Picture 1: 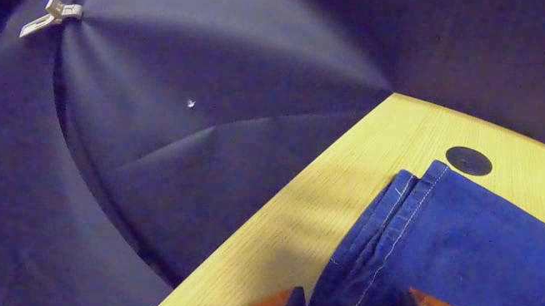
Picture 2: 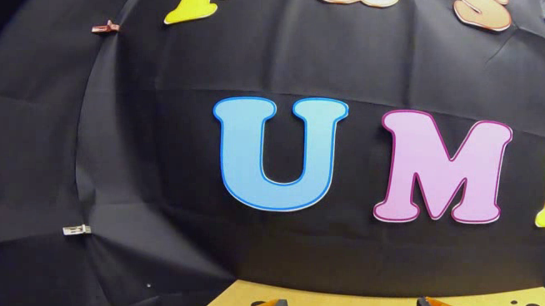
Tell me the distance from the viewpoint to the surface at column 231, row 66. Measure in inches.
I'd say 26.9 inches.
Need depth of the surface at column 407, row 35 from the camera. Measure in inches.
Estimated at 22.7 inches.
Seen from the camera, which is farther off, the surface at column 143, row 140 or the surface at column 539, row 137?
That would be the surface at column 143, row 140.
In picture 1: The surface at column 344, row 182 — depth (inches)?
I'd estimate 8.7 inches.
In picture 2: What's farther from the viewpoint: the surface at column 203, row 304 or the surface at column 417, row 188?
The surface at column 203, row 304 is further away.
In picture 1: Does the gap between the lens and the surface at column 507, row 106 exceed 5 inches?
Yes
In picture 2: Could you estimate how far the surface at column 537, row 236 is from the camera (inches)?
Somewhere near 17.8 inches.
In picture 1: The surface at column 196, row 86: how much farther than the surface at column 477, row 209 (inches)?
8.3 inches behind.
